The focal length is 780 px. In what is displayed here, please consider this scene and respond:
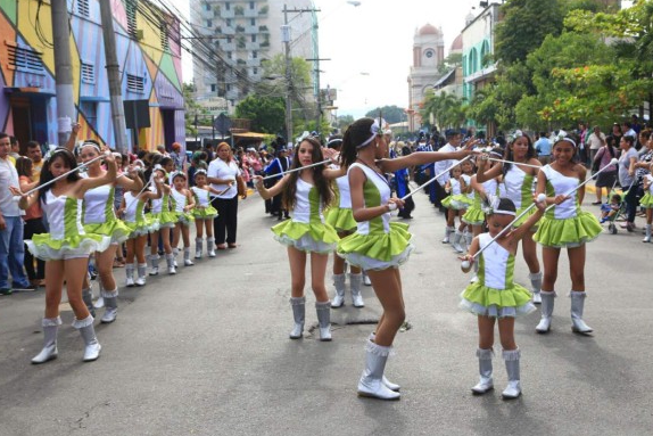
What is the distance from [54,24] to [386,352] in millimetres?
10809

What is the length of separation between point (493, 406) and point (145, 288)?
258 inches

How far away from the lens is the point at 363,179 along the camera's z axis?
5869 mm

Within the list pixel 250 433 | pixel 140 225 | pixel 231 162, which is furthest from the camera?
pixel 231 162

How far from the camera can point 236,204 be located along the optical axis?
49.9 ft

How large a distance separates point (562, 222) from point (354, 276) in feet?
8.47

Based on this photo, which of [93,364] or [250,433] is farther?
[93,364]

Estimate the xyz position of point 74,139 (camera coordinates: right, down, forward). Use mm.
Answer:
(-2859, -891, 8853)

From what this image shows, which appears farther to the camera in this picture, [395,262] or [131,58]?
[131,58]

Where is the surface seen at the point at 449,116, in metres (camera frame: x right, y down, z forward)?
(12.42, -10.19, 78.35)

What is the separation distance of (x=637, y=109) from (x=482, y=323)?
2632 centimetres

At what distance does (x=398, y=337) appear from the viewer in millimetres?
7626

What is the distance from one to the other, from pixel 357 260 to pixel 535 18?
130ft

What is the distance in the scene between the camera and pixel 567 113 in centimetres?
2536

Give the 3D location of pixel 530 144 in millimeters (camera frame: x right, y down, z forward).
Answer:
(2334, -845, 8893)

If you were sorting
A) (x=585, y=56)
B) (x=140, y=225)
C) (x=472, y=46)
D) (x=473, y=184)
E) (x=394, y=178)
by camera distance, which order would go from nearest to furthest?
(x=473, y=184) → (x=140, y=225) → (x=394, y=178) → (x=585, y=56) → (x=472, y=46)

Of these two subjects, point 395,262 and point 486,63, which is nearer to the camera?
point 395,262

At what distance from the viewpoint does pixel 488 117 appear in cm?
4765

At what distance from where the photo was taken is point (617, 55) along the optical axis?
77.0 feet

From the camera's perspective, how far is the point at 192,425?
540 cm

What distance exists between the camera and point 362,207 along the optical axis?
581 centimetres

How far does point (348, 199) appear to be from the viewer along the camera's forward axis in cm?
954

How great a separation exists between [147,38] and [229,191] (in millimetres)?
18343
